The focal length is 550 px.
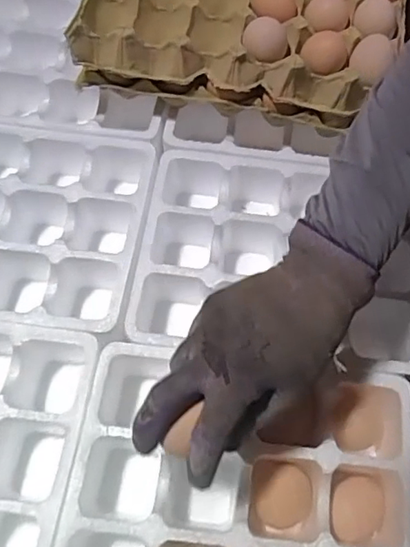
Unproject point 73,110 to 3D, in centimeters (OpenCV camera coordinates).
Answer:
(-14.0, -17.5, 58.0)

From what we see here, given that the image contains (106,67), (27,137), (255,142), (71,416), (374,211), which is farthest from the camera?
(255,142)

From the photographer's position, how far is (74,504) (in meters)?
0.409

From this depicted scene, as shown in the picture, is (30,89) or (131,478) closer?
(131,478)

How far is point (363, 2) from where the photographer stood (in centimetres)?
47.3

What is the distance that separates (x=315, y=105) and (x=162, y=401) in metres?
0.290

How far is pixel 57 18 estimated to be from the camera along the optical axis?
0.581 meters

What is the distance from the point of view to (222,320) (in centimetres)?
33.8

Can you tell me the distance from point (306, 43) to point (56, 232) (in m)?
0.301

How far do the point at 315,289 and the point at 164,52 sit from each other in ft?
0.865

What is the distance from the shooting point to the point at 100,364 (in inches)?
17.34

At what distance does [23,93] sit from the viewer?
0.571m

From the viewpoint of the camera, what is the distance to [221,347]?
32.9cm

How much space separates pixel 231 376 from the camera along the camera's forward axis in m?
0.316

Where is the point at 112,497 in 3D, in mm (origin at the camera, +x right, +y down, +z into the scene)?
(-70, 170, 463)

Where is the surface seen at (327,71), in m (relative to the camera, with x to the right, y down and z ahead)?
(0.109, -0.178, 0.460)

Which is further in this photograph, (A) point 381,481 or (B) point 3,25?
(B) point 3,25

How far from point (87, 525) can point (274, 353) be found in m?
0.191

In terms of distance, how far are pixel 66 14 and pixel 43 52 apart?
0.206 ft

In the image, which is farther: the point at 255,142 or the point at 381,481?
the point at 255,142

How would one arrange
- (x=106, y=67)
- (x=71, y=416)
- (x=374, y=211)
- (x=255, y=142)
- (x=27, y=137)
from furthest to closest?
(x=255, y=142) → (x=27, y=137) → (x=106, y=67) → (x=71, y=416) → (x=374, y=211)

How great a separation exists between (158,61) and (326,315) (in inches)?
10.96

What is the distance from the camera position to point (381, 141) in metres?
0.330
